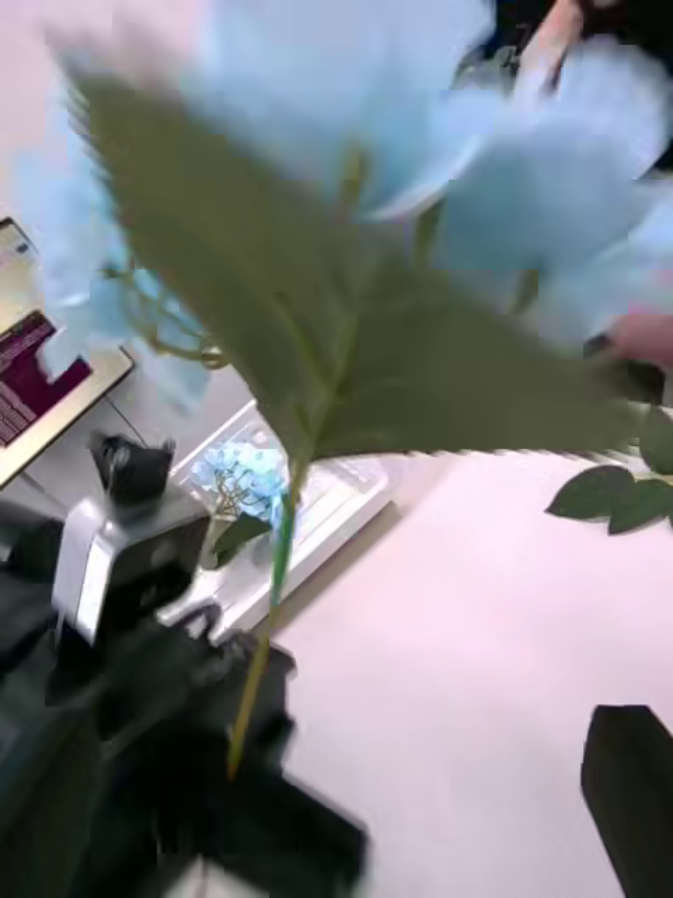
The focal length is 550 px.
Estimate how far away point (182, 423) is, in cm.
223.1
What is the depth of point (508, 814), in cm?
33.2
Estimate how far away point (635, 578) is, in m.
0.40
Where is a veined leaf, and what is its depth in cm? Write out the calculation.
Pixel: (592, 494)
Edges: (573, 518), (611, 466)
Span in pixels = sqrt((611 - 573)^2 + (518 - 466)^2) = 64 px
Actual span ≈ 5.5 cm
Distance = focal length * actual span / span in pixels = 550 * 5.5 / 64 = 47.3 cm
